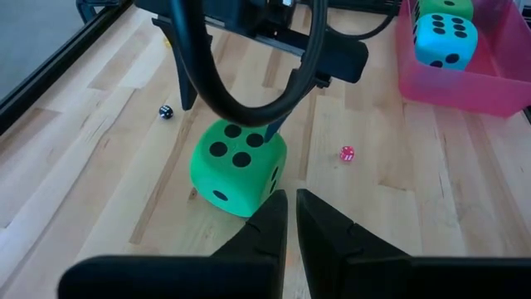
Moving from the small red die @ x=347, y=149 to the green die @ x=236, y=165, does the horizontal pixel coordinate increase?
=> no
Tapping the small red die @ x=347, y=149 on its left side as the camera sees it: will that move the small red die @ x=347, y=149 away from the green die @ x=236, y=165?
=> yes
